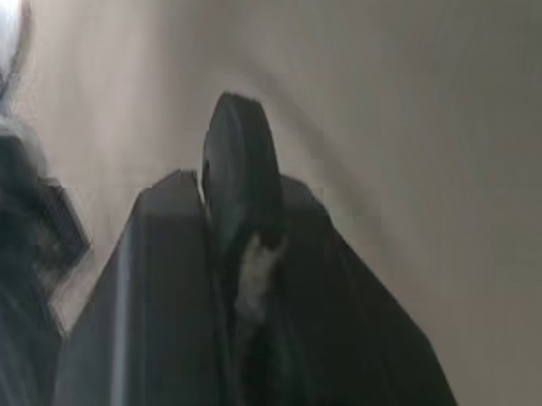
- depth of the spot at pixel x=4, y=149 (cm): 17.6
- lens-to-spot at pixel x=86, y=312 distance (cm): 6.6
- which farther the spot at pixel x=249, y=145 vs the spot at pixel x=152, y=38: spot at pixel x=152, y=38
